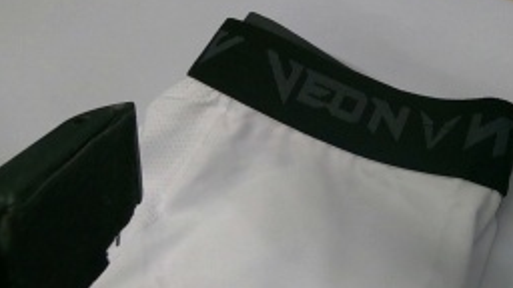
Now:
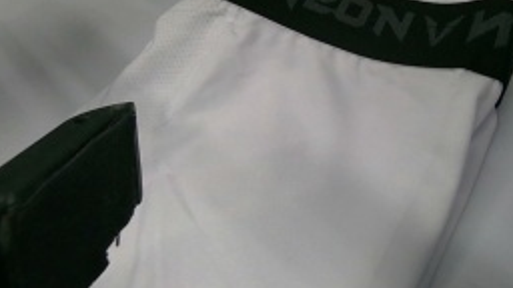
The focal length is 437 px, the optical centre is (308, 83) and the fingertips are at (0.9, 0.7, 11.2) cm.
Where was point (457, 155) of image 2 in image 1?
[457, 273]
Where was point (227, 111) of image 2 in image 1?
[219, 207]
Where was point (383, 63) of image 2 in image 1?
[379, 163]
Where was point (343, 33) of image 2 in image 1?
[338, 129]
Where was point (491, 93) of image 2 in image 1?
[491, 203]
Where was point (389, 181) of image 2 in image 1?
out of view
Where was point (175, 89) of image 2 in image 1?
[166, 180]
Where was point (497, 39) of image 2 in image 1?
[495, 147]
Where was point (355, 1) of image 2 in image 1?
[350, 94]
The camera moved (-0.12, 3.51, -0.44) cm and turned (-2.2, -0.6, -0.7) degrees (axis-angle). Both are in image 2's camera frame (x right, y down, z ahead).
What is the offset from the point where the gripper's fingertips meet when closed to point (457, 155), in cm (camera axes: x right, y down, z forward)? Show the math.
In image 1: (457, 273)
Lens distortion: small
Without the rotation = (457, 273) rotated by (2.2, 0.6, 0.7) degrees = (458, 256)
Parallax in y = 256 - 155 = 101 px
Pixels from centre = 256 - 83 = 173 px
Depth = (focal length * move down - pixels from centre * move ahead) / parallax = (437 * 3.51 - 173 * (-0.44)) / 101 = (1533.87 - (-76.12)) / 101 = 1609.99 / 101 = 15.9 cm
Right of the camera = (x - centre x) * depth / focal length = (457 - 308) * 15.9 / 437 = 5.4 cm
Down from the camera = (y - centre y) * depth / focal length = (155 - 83) * 15.9 / 437 = 2.6 cm
From the fingertips = (right, down, depth) - fingertips = (5.4, 2.6, 15.9) - (0.9, 0.7, 11.2) = (4.5, 1.9, 4.7) cm
Between the fingers? no
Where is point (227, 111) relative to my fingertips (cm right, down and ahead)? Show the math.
In image 1: (219, 207)
Lens distortion: small
Without the rotation = (219, 207) rotated by (2.2, 0.6, 0.7) degrees = (223, 188)
Parallax in y = 188 - 111 = 77 px
Pixels from centre = 188 - 83 = 105 px
Depth = (focal length * move down - pixels from centre * move ahead) / parallax = (437 * 3.51 - 105 * (-0.44)) / 77 = (1533.87 - (-46.2)) / 77 = 1580.07 / 77 = 20.5 cm
Right of the camera = (x - centre x) * depth / focal length = (227 - 308) * 20.5 / 437 = -3.8 cm
Down from the camera = (y - centre y) * depth / focal length = (111 - 83) * 20.5 / 437 = 1.3 cm
From the fingertips = (right, down, depth) - fingertips = (-3.8, 1.3, 20.5) - (0.9, 0.7, 11.2) = (-4.7, 0.6, 9.3) cm
Between the fingers? no
